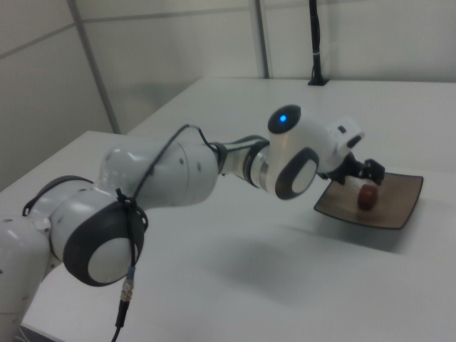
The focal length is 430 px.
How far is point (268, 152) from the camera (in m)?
0.822
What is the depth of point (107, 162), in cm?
61.7
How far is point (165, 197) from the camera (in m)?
0.645
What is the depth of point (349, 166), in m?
0.925
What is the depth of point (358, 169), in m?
0.946
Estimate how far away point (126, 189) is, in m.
0.608
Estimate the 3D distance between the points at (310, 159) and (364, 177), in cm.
22.0
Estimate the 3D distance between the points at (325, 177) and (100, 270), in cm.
63.9
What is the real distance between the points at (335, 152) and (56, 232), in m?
0.542
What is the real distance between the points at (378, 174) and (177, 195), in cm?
49.8
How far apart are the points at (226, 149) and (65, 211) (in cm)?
34.9
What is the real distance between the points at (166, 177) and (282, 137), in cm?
25.9
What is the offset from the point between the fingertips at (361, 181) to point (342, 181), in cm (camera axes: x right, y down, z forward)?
-4.1, 0.0, 2.1
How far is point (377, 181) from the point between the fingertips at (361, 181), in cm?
5.3
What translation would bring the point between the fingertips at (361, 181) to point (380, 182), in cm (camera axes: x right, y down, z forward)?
2.8, 0.1, -4.7
